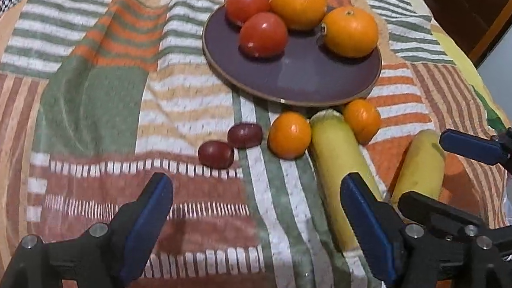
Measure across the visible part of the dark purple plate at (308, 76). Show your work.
Actual size ≈ 16.8 cm
Edges: (202, 41), (372, 87)
Size in the image = sqrt((372 - 202)^2 + (87 - 41)^2) = 176 px
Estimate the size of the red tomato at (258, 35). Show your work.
Actual size ≈ 4.6 cm
Edges: (239, 35), (287, 35)
Size in the image = 287 - 239 = 48 px
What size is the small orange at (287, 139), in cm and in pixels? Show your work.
Actual size ≈ 3.5 cm
Edges: (281, 158), (298, 113)
Size in the image = sqrt((298 - 281)^2 + (158 - 113)^2) = 48 px
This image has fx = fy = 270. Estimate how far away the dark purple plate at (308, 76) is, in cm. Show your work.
Depth = focal length * actual size / size in the image = 270 * 16.8 / 176 = 25.8 cm
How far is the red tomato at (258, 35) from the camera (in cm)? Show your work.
Depth = focal length * actual size / size in the image = 270 * 4.6 / 48 = 25.9 cm
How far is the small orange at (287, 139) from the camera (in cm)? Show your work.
Depth = focal length * actual size / size in the image = 270 * 3.5 / 48 = 19.7 cm
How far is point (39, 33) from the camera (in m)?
0.227
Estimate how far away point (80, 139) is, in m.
0.181
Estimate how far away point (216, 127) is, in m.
0.210
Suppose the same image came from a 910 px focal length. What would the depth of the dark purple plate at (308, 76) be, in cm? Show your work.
Depth = focal length * actual size / size in the image = 910 * 16.8 / 176 = 86.9 cm
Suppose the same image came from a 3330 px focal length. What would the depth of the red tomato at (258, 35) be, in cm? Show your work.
Depth = focal length * actual size / size in the image = 3330 * 4.6 / 48 = 319.1 cm
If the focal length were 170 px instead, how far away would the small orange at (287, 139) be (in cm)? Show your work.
Depth = focal length * actual size / size in the image = 170 * 3.5 / 48 = 12.4 cm
